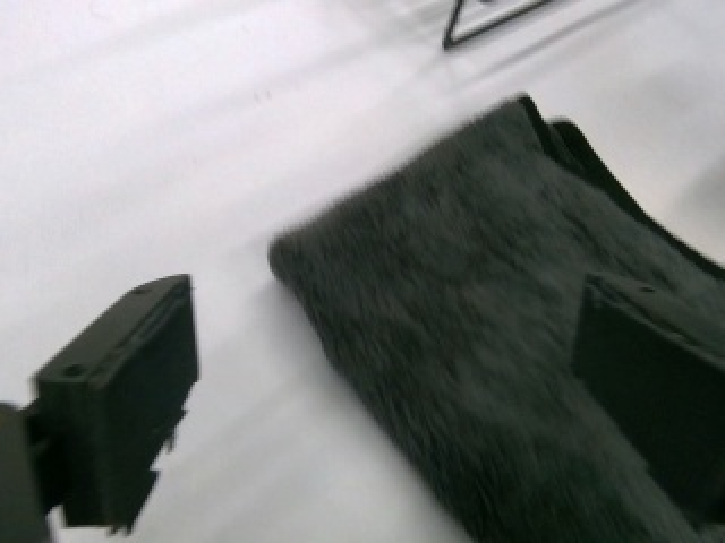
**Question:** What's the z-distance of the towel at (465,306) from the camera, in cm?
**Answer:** 16.8 cm

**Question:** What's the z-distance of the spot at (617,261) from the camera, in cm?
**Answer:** 18.8 cm

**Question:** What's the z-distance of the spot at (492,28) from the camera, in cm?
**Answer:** 28.8 cm

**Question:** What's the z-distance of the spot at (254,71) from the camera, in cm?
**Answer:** 23.6 cm

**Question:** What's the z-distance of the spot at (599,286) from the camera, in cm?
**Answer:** 8.9 cm

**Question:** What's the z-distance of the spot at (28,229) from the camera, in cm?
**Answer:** 17.5 cm

